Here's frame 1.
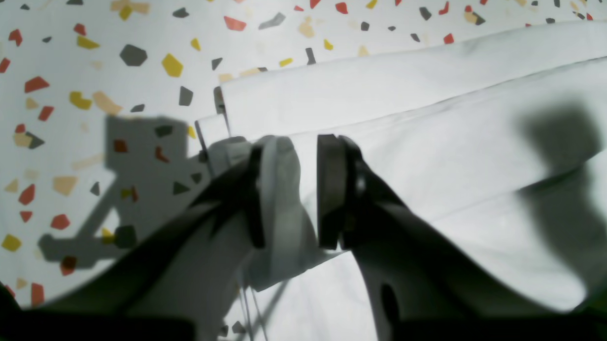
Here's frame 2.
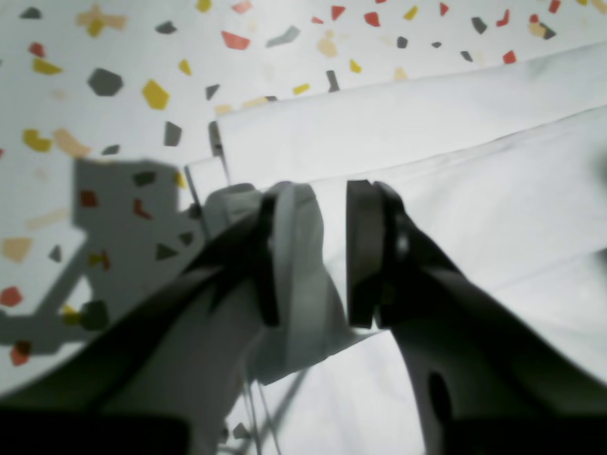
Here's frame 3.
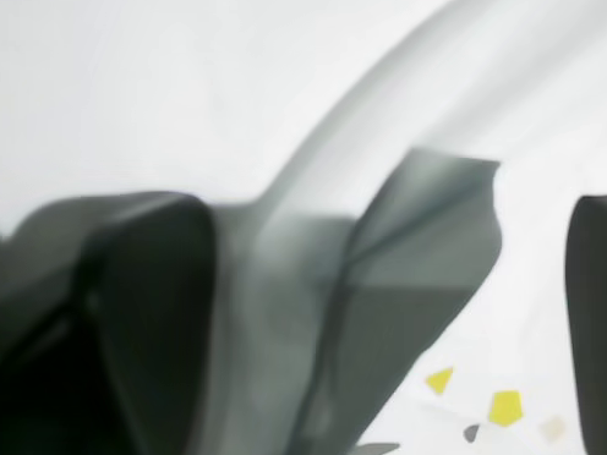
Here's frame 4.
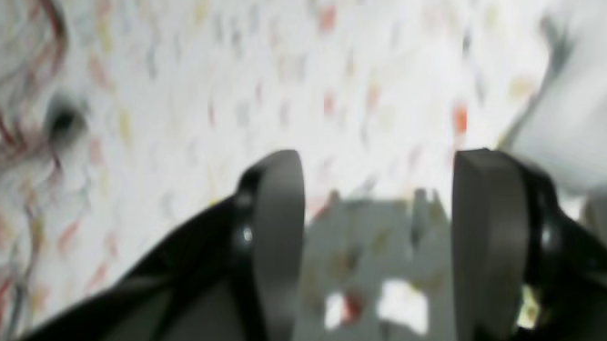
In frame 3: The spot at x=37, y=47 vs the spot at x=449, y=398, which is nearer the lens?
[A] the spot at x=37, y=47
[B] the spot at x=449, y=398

A

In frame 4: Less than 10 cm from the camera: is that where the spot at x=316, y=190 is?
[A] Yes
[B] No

B

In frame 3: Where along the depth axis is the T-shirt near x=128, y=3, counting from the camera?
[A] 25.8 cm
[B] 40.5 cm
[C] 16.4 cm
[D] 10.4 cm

D

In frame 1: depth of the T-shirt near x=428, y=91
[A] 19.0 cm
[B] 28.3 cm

A

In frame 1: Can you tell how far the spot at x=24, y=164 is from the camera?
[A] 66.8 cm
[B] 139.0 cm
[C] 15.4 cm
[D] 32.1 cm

C

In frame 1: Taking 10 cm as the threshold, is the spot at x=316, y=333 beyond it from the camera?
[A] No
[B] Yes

B

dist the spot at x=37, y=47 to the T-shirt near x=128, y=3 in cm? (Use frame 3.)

1.4 cm

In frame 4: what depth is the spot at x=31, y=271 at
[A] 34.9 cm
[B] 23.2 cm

A

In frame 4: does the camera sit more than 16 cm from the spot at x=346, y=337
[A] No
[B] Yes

B

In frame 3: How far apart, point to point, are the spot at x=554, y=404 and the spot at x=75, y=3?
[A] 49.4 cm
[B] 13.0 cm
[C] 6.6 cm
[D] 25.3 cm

B

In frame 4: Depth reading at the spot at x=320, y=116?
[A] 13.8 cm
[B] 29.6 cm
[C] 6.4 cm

B

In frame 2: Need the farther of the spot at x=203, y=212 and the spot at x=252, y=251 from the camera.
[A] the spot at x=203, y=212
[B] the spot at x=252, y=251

A

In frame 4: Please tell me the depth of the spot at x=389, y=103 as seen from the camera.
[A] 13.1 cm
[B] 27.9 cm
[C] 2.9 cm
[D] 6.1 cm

B

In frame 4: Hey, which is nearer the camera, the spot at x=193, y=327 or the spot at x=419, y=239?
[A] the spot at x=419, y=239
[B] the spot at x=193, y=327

B

